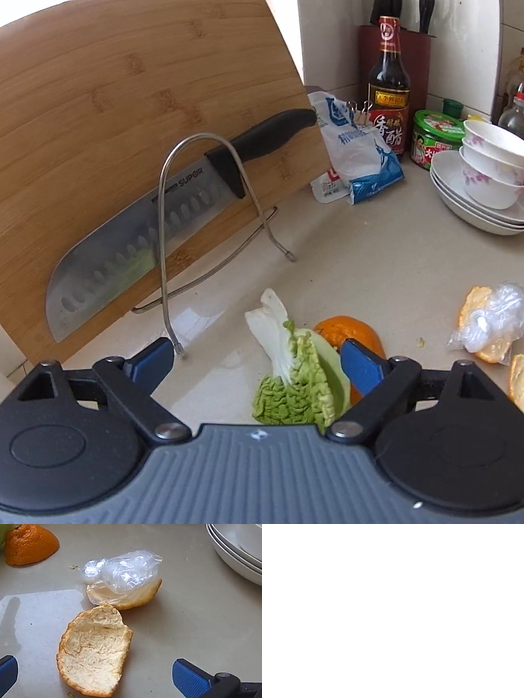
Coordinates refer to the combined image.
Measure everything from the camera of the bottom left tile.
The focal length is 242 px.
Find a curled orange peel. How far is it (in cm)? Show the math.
Pixel: (94, 653)
Edges: (61, 638), (126, 658)
Size in pixels = √((126 − 61)² + (658 − 638)²) = 68 px
Physical size ≈ 5.2 cm
Distance from the camera = focal length × physical size ÷ size in pixels = 242 × 5.2 ÷ 68 = 18.5 cm
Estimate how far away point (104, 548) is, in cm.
30.3
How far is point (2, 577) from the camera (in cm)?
25.6
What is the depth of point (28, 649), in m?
0.20
